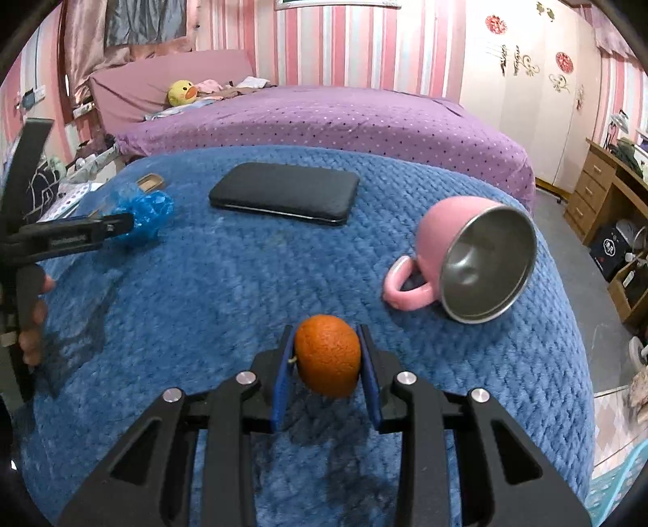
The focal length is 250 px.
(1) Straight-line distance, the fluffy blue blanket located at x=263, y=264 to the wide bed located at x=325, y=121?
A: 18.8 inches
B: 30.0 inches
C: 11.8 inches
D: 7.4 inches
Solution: B
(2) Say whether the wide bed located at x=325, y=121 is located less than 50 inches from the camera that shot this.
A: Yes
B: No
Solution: A
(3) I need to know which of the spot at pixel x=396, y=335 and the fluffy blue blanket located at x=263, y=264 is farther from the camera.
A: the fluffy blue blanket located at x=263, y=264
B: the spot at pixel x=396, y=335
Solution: A
